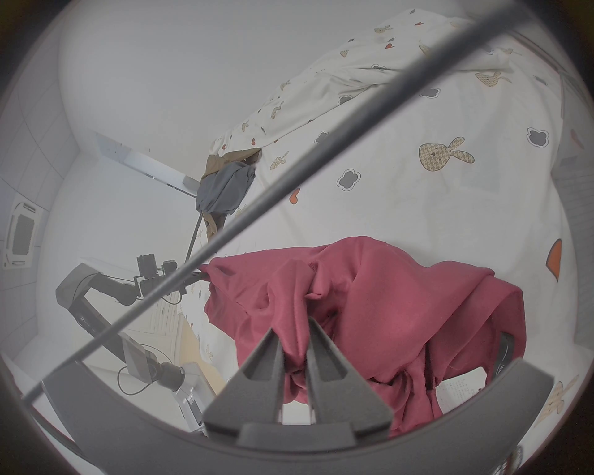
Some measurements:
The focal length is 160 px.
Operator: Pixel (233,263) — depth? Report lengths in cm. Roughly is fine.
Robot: 40
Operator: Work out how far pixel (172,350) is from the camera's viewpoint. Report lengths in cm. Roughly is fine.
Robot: 177
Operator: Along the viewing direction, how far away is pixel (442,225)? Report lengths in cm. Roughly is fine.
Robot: 15
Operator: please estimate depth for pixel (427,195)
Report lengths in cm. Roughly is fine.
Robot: 17
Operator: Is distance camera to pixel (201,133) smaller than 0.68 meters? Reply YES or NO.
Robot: NO
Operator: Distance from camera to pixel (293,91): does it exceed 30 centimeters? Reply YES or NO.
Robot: YES
